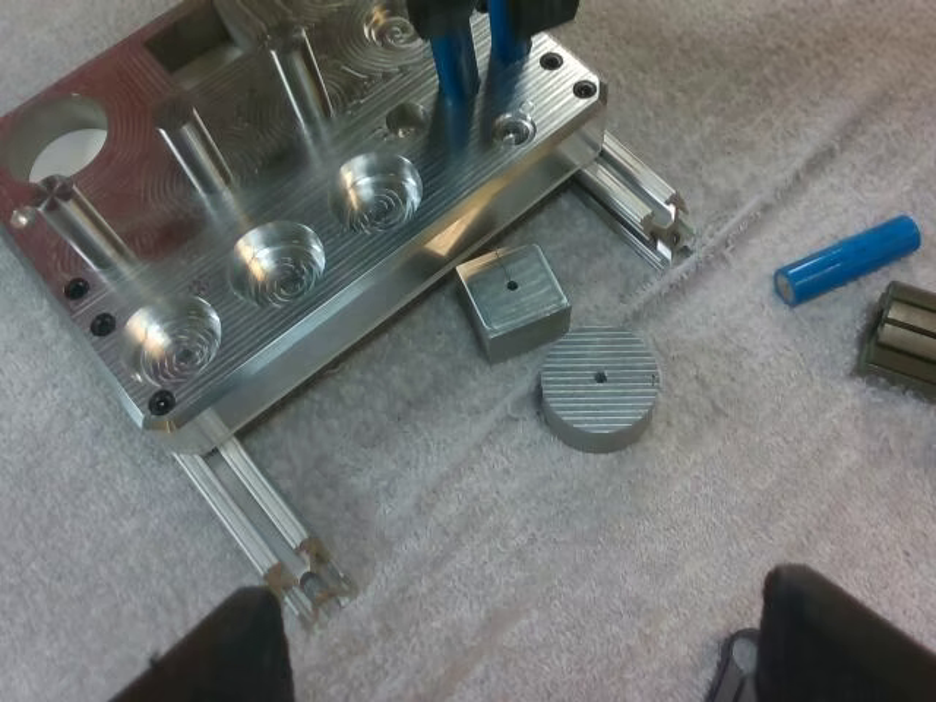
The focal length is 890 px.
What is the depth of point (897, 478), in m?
0.376
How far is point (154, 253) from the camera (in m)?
0.379
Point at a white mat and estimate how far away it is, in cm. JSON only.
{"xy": [440, 557], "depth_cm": 37.5}
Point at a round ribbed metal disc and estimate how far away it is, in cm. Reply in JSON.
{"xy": [598, 382], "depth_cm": 37.4}
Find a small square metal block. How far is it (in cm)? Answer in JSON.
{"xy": [508, 302], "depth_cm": 39.0}
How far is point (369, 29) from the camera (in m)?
0.420
